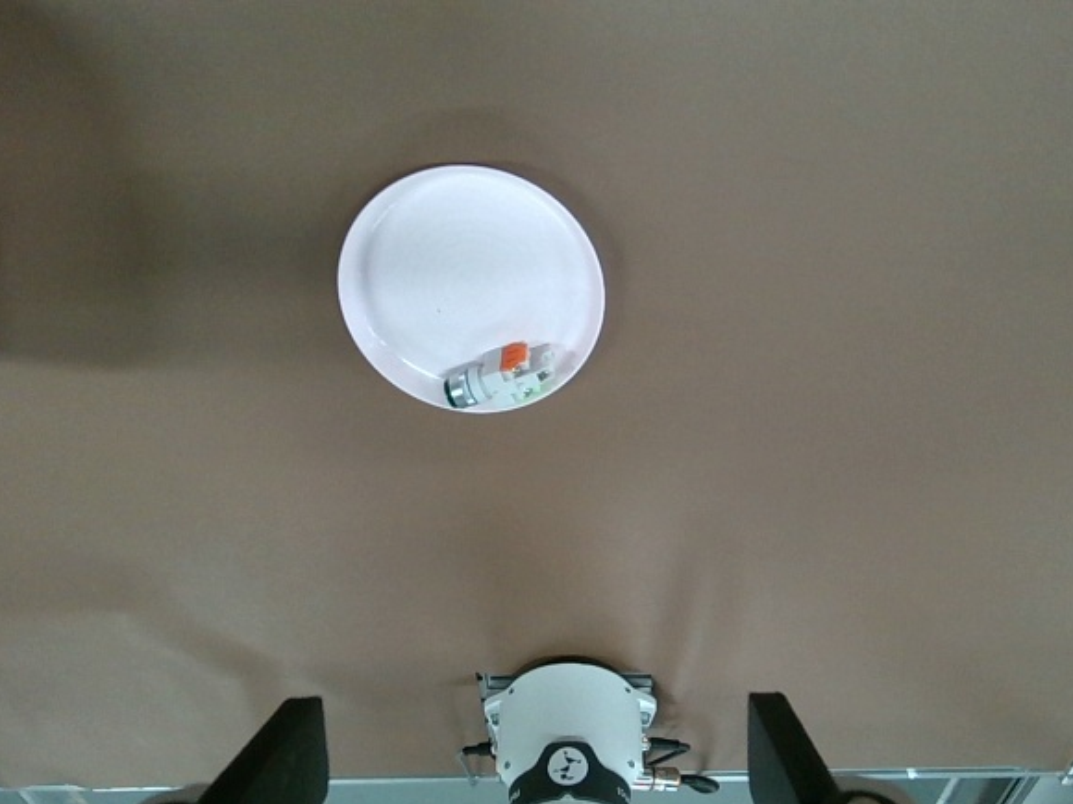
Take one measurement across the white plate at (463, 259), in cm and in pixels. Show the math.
Actual size ≈ 18.1 cm
Edges: (341, 297), (601, 271)
Apparent size = √((601 − 341)² + (297 − 271)²) = 261 px
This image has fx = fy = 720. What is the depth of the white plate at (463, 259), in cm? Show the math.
Distance = focal length × actual size ÷ apparent size = 720 × 18.1 ÷ 261 = 49.9 cm
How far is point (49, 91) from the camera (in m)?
0.434
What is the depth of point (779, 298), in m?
0.516
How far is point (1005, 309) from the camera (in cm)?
52.2
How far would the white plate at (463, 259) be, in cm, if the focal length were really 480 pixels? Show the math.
Distance = focal length × actual size ÷ apparent size = 480 × 18.1 ÷ 261 = 33.3 cm
